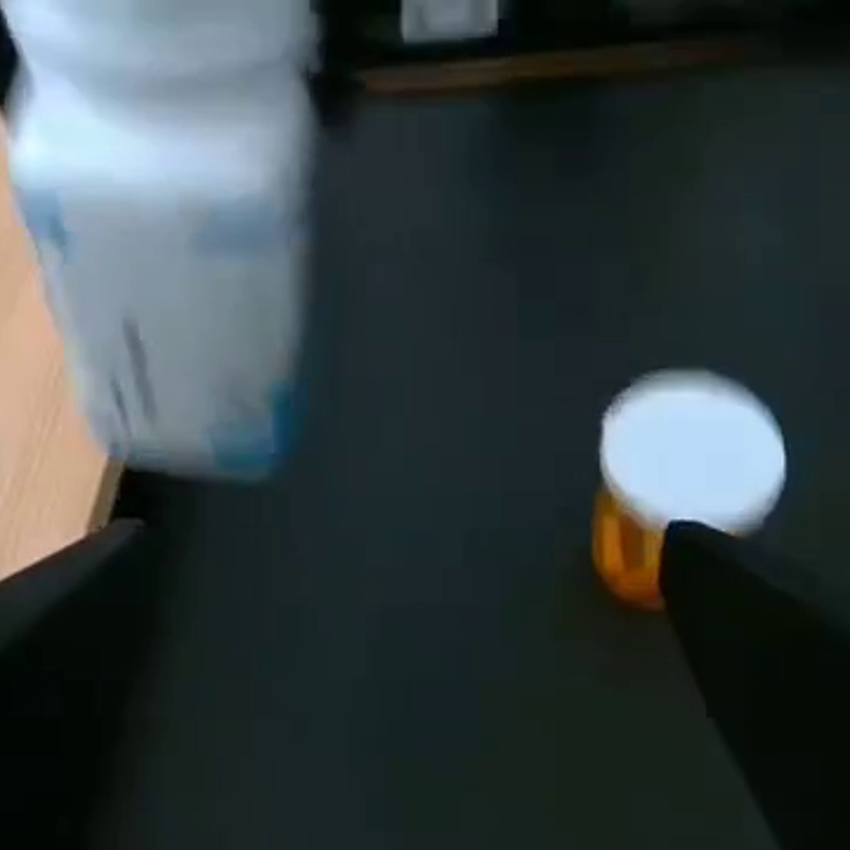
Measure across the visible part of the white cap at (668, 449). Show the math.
Actual span ~ 4.6 cm
Opposite edges: (600, 445), (784, 456)
Span in the image = sqrt((784 - 600)**2 + (456 - 445)**2) = 184 px
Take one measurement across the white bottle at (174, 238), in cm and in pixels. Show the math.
Actual span ~ 3.5 cm
Opposite edges: (34, 238), (303, 238)
Span in the image = 303 - 34 = 269 px
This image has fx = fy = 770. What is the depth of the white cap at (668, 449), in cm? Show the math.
Distance from the camera = focal length * actual span / span in the image = 770 * 4.6 / 184 = 19.2 cm
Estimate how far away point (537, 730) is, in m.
0.230
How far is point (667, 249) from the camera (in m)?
0.319
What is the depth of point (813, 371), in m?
0.278
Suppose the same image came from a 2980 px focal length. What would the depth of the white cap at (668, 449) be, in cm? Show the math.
Distance from the camera = focal length * actual span / span in the image = 2980 * 4.6 / 184 = 74.5 cm
